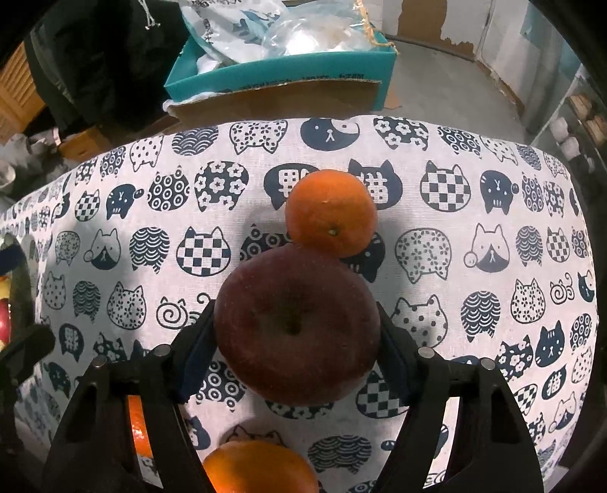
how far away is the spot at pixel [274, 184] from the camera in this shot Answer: 14.9 cm
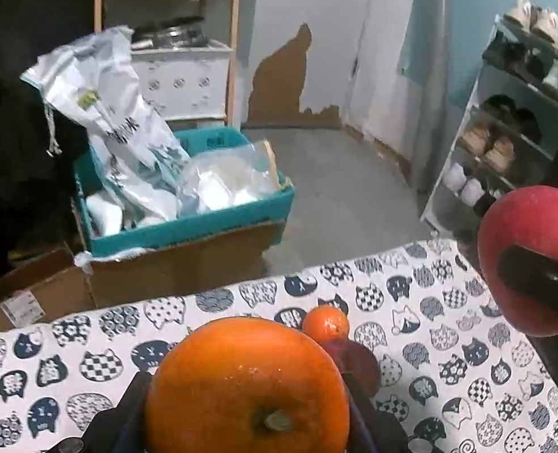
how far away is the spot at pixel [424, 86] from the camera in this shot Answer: 137.7 cm
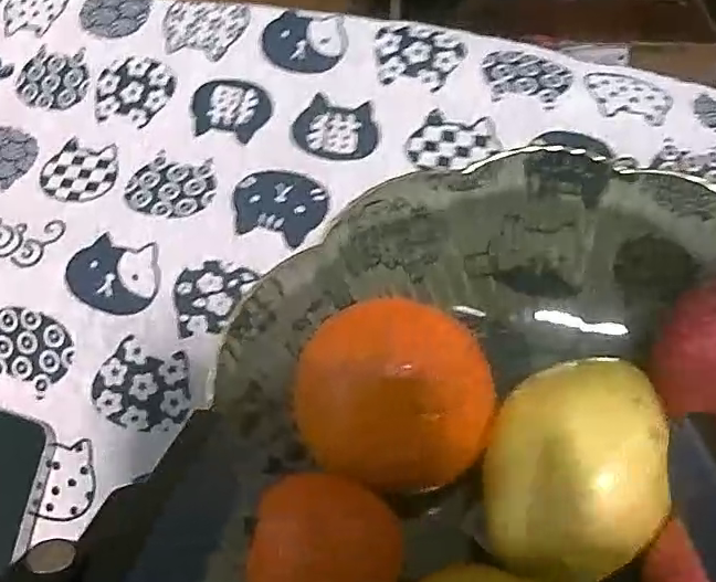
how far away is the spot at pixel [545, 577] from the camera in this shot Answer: 17.6 cm
